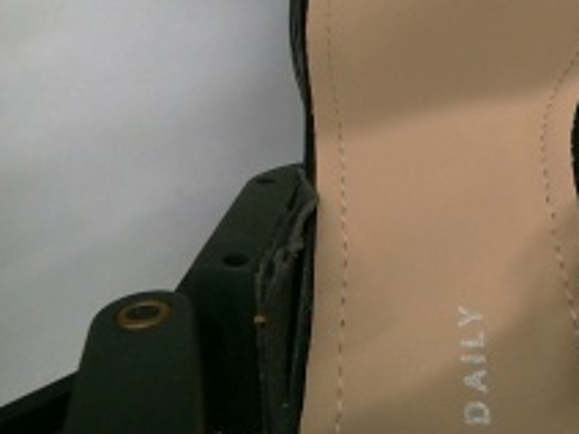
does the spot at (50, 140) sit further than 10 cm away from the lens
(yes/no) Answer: Yes.
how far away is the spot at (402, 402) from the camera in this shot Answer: Roughly 7.7 cm.
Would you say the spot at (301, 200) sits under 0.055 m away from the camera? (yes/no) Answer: No.
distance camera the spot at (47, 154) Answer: Roughly 15.8 cm.
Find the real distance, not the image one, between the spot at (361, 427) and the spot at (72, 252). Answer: Roughly 9.7 cm.
